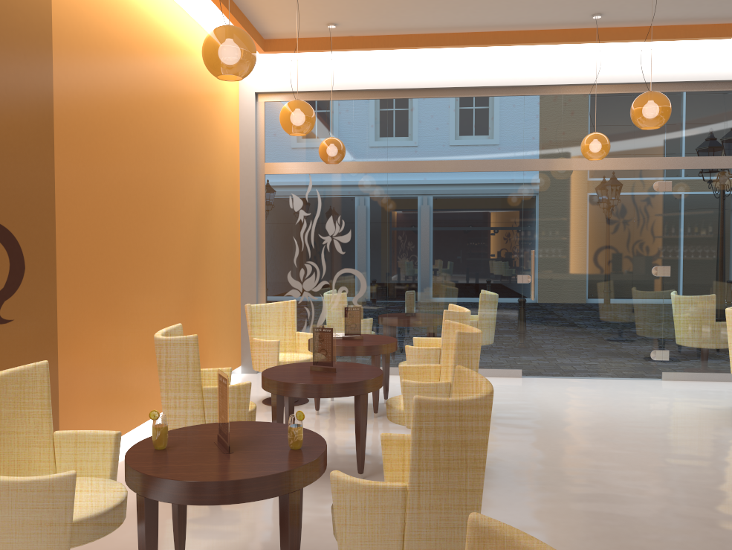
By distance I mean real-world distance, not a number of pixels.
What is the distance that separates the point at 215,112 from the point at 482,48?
10.3 feet

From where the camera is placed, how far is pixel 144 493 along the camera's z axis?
2582 millimetres

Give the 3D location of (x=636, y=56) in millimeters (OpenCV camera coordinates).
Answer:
(3146, -2541, 7653)

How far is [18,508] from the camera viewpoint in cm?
254

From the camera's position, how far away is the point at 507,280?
8.00 m

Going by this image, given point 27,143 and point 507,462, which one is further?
point 507,462

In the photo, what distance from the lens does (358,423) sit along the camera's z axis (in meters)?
4.43

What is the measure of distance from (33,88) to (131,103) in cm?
131

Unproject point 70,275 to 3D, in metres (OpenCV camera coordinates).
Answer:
(-1.98, 0.01, 4.42)

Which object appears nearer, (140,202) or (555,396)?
(140,202)

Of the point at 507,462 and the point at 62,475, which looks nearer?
the point at 62,475

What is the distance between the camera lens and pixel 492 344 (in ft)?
26.4

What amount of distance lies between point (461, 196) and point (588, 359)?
2.50m

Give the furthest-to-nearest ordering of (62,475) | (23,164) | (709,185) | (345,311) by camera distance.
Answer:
1. (709,185)
2. (345,311)
3. (23,164)
4. (62,475)

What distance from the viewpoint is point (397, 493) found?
245 centimetres

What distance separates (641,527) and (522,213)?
15.7 ft

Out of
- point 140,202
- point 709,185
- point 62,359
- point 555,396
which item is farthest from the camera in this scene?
point 709,185

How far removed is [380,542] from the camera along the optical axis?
2.49m

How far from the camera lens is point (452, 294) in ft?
26.5

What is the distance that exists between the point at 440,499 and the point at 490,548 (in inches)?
48.7

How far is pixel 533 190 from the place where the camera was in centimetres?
793

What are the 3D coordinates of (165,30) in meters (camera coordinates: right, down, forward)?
(-1.81, -2.21, 5.95)

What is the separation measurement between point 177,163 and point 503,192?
386cm
